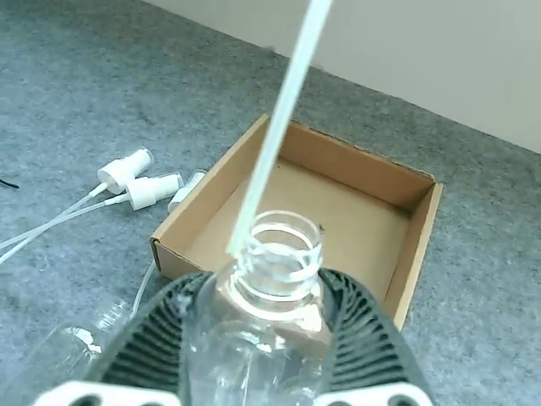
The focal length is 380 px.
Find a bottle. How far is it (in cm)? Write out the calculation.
Pixel: (262, 312)
Opposite edges: (193, 308), (334, 308)
Size in pixels = 334 - 193 = 141 px
True size: about 3.8 cm
Depth = focal length * true size / size in pixels = 380 * 3.8 / 141 = 10.2 cm
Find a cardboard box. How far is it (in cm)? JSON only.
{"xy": [373, 205], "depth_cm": 31.9}
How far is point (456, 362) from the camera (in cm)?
24.3
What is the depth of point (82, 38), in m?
0.439
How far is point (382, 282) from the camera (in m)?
0.273
